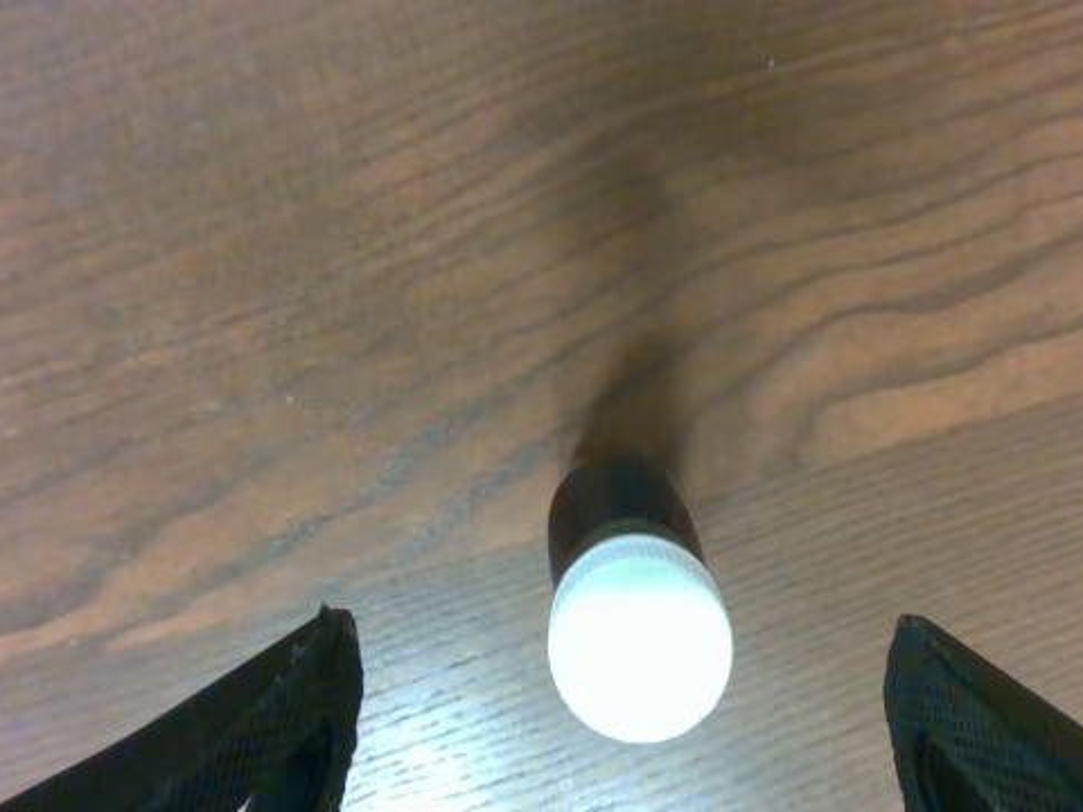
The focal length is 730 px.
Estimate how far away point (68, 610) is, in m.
0.224
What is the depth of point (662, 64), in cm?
22.6
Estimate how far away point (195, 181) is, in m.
0.224
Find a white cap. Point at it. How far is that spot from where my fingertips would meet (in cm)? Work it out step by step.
Where the fingertips would meet: pixel (621, 671), depth ≈ 9.5 cm
White cap: pixel (641, 646), depth ≈ 12.0 cm
Forward = object depth − fingertip depth = 12.0 − 9.5 = 2.5 cm
Right of the fingertips ≈ 0.3 cm
Down from the fingertips ≈ 0.5 cm
Straight-line distance = √(forward² + right² + down²) = √(2.5² + 0.3² + 0.5²) = 2.6 cm
